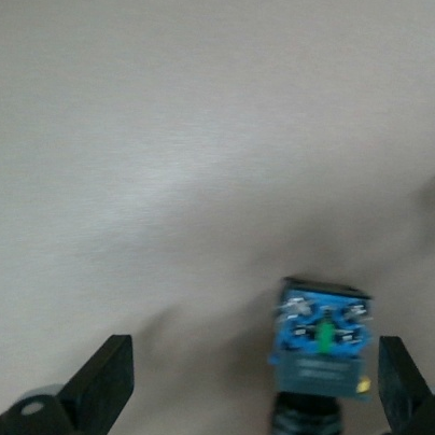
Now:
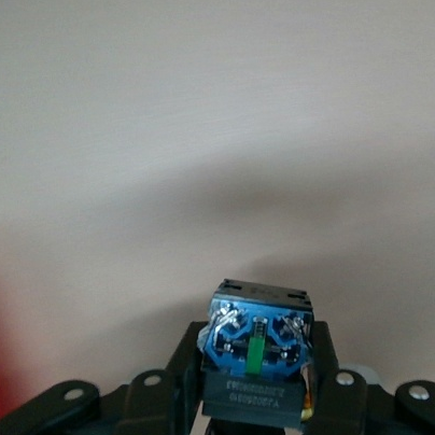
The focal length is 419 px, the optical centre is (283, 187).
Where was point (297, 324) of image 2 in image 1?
moved
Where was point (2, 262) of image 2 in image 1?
out of view
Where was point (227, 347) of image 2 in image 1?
moved
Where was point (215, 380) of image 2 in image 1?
moved
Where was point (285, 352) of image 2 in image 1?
moved
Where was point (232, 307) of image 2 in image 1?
moved
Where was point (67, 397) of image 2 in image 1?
on the gripper
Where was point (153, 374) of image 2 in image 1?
on the gripper
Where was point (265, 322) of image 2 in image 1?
moved
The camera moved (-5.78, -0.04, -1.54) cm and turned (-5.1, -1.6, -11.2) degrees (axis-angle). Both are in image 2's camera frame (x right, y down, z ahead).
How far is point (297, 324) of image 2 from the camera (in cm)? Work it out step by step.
In image 1: it moved, so can't triangulate
Depth by eye ≈ 13.0 cm
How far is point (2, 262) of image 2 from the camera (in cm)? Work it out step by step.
In image 1: out of view, so can't triangulate
Depth by eye ≈ 19.5 cm
